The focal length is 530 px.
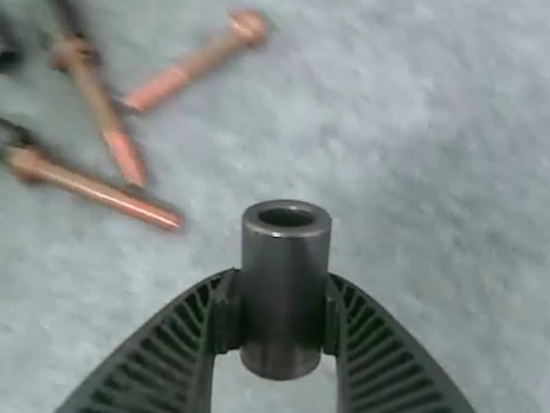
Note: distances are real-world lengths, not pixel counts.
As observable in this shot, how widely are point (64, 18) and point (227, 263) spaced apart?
135 millimetres

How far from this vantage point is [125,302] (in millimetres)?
238

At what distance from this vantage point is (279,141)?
25.4 cm

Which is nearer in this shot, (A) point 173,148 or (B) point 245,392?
(B) point 245,392

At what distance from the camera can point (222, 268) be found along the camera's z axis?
240mm

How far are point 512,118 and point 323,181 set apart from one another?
10.0 cm

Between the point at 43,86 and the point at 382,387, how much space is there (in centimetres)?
22.8

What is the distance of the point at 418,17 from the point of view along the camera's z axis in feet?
0.88

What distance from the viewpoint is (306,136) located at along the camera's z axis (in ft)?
0.83

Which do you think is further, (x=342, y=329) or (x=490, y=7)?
(x=490, y=7)

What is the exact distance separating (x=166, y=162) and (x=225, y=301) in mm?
143

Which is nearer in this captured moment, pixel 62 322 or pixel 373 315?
pixel 373 315

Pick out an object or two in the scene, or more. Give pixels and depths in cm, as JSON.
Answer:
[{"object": "sleeve", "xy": [286, 252], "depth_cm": 11.6}]

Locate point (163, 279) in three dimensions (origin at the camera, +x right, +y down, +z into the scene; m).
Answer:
(-0.049, 0.032, 0.240)

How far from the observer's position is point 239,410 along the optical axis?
0.742ft

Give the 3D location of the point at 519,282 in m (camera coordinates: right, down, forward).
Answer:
(0.112, 0.035, 0.238)

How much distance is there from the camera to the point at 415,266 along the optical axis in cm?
24.0

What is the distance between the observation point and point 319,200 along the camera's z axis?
24.7 cm
